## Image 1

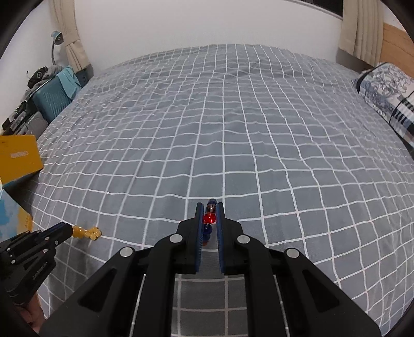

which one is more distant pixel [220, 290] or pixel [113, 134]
Comparing pixel [113, 134] and pixel [220, 290], the more distant object is pixel [113, 134].
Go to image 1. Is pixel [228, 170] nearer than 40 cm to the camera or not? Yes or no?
yes
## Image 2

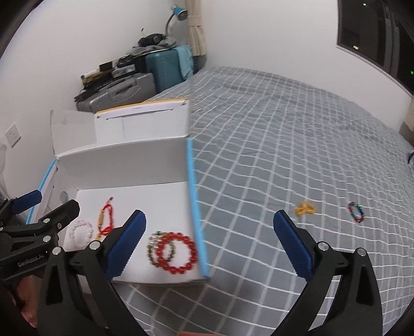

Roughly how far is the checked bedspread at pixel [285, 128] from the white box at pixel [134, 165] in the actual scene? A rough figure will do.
Going straight from the checked bedspread at pixel [285, 128] to the white box at pixel [134, 165] covers 54 cm.
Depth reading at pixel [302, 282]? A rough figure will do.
Pixel [302, 282] lies at roughly 20 cm from the camera.
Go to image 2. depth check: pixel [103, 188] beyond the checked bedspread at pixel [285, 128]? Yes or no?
no
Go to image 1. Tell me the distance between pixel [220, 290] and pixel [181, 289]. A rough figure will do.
The distance of pixel [220, 290] from pixel [181, 289] is about 4 cm.
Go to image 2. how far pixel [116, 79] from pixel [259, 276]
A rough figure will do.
Measured in 3D, the distance from pixel [116, 79] to pixel [259, 276] is 103 cm.
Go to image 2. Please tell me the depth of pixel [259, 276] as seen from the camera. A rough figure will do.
The camera is separated from pixel [259, 276] by 21 cm.
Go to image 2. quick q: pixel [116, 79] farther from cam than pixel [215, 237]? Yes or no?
yes
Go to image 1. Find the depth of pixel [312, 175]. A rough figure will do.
The camera sees pixel [312, 175] at a depth of 22 cm.
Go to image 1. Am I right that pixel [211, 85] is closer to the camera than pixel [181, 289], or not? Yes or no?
no
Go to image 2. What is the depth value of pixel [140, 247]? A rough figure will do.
Seen from the camera, pixel [140, 247] lies at a depth of 25 cm.
